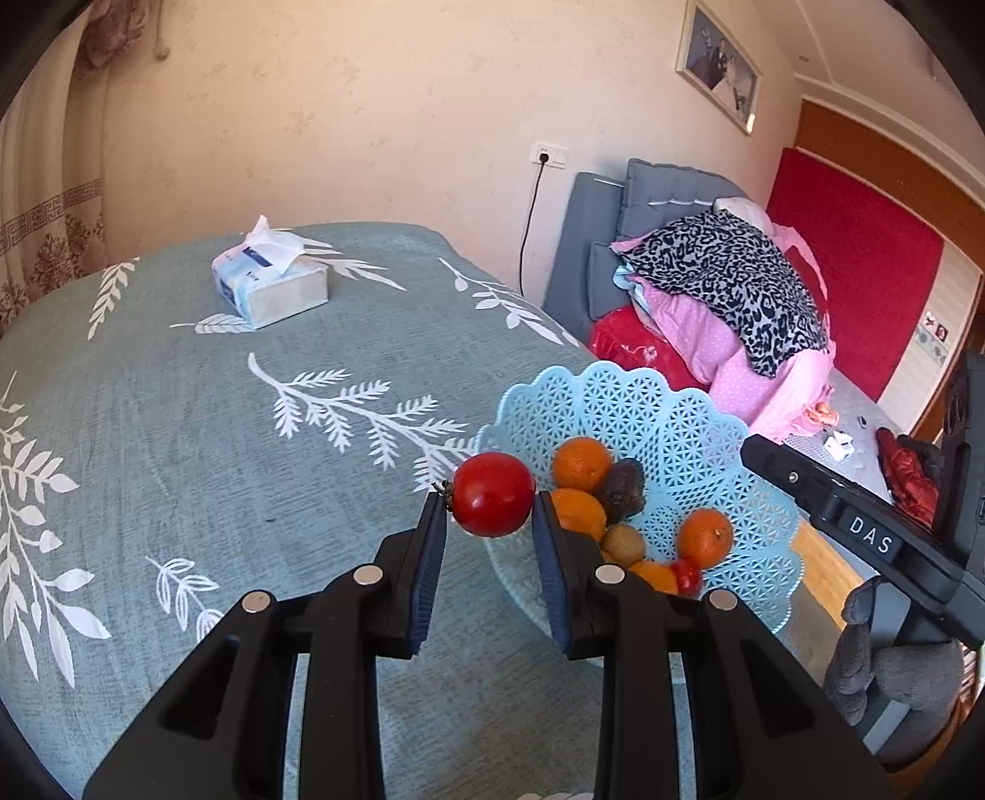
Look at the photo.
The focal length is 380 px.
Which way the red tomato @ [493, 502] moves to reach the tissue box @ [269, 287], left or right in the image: left.
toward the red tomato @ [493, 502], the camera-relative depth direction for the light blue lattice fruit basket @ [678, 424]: closer
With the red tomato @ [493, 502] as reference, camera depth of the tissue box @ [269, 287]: farther.
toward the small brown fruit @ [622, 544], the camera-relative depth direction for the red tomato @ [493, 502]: farther
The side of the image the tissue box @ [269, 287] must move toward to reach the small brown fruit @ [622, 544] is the right.
